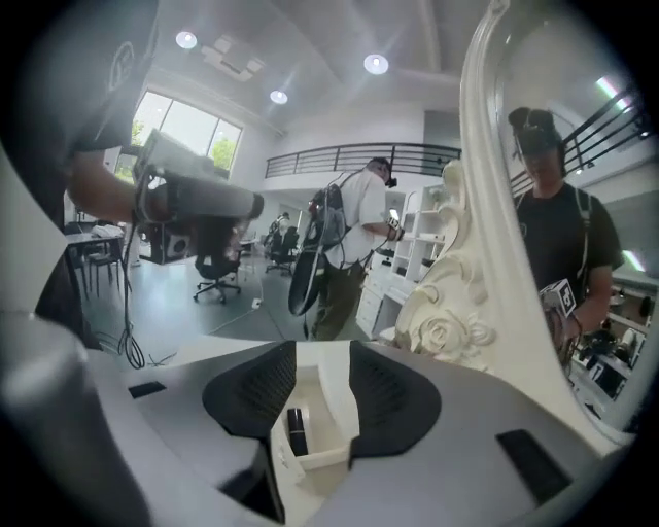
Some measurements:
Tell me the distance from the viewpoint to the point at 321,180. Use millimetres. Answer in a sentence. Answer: Along the camera's viewing axis, the point at 321,180 is 3468 millimetres out.
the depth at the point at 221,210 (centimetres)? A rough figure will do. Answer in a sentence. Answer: The estimated depth of the point at 221,210 from the camera is 11 centimetres.
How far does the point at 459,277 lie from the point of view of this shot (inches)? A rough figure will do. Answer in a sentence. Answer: The point at 459,277 sits 7 inches from the camera.
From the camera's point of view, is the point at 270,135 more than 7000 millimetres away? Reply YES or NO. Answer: NO
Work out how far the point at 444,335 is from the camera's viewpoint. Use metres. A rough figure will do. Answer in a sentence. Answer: The point at 444,335 sits 0.16 metres from the camera.
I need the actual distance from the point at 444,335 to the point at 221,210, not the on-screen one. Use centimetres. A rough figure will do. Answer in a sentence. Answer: Measured in 3D, the distance from the point at 444,335 to the point at 221,210 is 27 centimetres.
